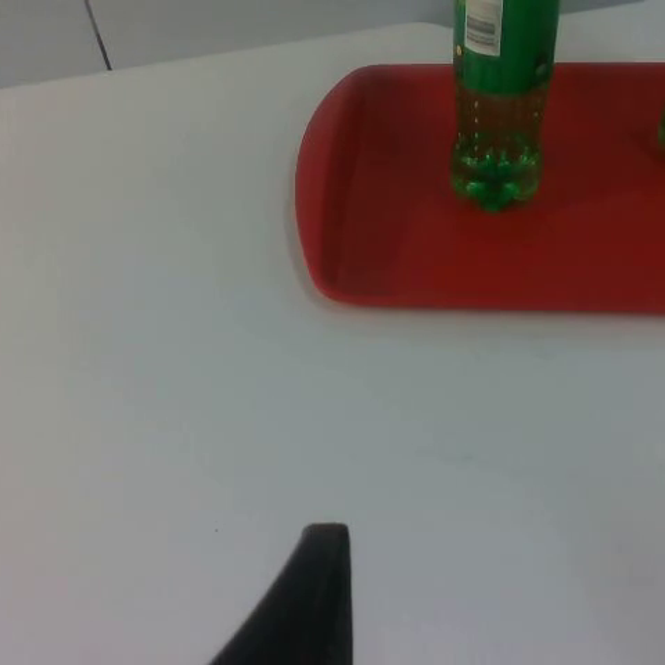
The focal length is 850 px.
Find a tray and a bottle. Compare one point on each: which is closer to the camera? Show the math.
Tray: pixel (624, 232), depth: about 55.8 cm
Bottle: pixel (503, 38), depth: about 47.7 cm
Compare the depths: 47.7 < 55.8
Answer: bottle
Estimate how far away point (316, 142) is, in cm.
59.1
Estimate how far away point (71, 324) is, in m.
0.533
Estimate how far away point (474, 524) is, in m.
0.432
